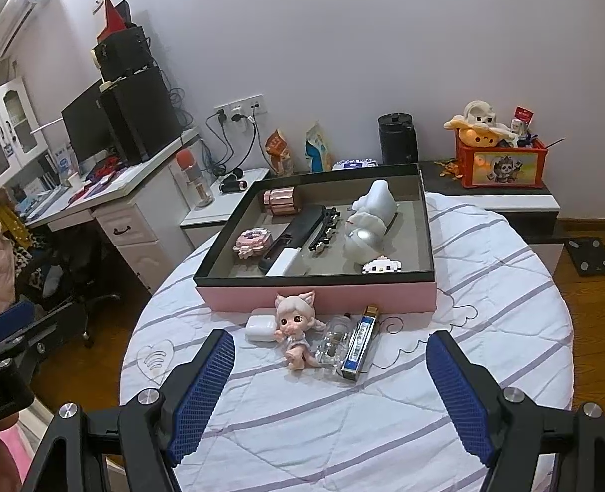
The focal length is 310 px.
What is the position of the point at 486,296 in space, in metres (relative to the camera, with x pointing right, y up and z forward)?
(0.201, -0.055, 0.290)

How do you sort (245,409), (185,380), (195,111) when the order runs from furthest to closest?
(195,111) > (245,409) > (185,380)

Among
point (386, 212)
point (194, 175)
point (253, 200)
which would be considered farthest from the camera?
point (194, 175)

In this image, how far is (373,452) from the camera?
20.8cm

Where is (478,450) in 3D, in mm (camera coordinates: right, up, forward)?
(46, -55, 59)

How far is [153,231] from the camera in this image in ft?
3.633

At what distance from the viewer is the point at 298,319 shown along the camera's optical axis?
30.8 centimetres

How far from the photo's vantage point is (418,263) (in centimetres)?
35.5

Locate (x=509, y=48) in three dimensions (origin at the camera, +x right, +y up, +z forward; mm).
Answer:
(746, 752, 769)

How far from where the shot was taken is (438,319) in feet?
0.955

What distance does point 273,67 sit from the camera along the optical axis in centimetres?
109.3

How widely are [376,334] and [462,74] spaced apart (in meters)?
1.088

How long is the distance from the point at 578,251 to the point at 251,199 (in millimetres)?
1476

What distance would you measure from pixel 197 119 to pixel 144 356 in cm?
126.7

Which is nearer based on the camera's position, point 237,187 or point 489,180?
point 489,180

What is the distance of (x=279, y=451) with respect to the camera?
9.04 inches

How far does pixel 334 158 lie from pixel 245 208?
89.3 centimetres

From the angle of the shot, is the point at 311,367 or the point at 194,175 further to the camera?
the point at 194,175

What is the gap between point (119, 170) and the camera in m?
1.202

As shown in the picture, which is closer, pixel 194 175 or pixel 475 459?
pixel 475 459

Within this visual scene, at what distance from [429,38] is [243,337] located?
113.7 centimetres

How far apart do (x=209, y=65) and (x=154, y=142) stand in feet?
1.338

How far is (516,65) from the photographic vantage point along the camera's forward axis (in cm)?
80.2
